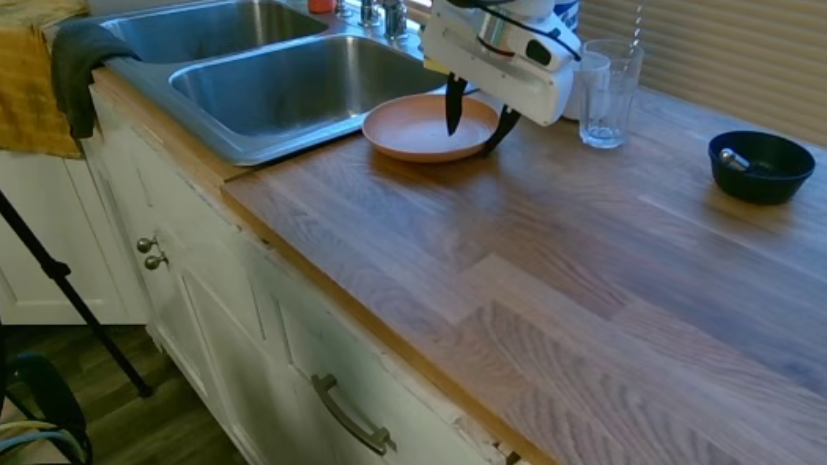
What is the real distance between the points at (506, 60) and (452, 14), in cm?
8.4
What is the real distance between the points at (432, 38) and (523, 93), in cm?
13.7
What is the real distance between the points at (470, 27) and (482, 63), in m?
0.045
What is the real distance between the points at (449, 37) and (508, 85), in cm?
9.5
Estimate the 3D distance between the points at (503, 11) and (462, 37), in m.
0.092
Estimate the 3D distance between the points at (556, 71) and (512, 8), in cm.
8.3
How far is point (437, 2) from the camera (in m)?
0.756
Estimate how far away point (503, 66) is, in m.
0.737
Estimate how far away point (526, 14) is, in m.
0.669
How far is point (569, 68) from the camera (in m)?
0.717
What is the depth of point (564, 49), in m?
0.689
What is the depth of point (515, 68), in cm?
72.9
